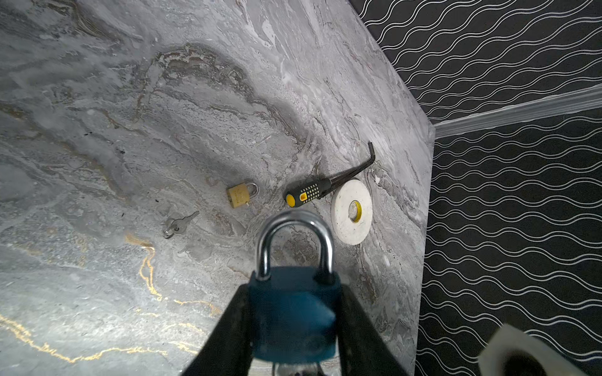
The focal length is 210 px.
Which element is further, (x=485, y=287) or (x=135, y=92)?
(x=485, y=287)

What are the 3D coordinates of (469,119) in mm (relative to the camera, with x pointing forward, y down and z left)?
(698, -174, -575)

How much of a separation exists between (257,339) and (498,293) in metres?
0.69

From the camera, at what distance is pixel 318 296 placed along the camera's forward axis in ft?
0.26

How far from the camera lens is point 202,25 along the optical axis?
0.868 ft

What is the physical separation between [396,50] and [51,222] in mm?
723

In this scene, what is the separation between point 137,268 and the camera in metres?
0.21

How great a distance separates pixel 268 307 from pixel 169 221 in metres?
0.20

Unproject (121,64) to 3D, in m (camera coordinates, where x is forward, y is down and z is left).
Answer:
(0.212, -0.105, 0.176)

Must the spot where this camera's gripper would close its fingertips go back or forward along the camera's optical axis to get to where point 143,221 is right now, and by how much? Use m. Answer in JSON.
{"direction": "forward", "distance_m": 0.121}

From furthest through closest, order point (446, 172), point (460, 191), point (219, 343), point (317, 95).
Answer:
point (446, 172), point (460, 191), point (317, 95), point (219, 343)

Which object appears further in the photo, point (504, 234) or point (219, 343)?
point (504, 234)

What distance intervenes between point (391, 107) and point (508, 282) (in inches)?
19.03

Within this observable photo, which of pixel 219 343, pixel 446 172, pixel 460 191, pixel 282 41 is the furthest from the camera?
pixel 446 172

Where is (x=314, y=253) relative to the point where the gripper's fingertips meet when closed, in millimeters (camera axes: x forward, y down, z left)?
(261, 71, -31)

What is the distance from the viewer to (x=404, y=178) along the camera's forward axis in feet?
1.89

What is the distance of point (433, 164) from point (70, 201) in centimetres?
90.2

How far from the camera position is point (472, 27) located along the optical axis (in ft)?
1.59

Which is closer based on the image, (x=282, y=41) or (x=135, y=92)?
(x=135, y=92)

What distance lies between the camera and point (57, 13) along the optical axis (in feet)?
0.61

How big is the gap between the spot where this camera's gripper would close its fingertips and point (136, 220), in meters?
0.20

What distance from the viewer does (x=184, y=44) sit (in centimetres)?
25.0

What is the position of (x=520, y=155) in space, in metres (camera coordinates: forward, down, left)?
(0.581, -0.052, -0.621)

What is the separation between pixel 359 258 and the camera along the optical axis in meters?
0.43

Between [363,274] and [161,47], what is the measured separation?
479mm

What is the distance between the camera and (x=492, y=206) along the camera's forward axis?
1.916ft

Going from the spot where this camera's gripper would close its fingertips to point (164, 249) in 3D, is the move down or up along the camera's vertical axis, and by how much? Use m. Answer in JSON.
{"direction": "down", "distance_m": 0.023}
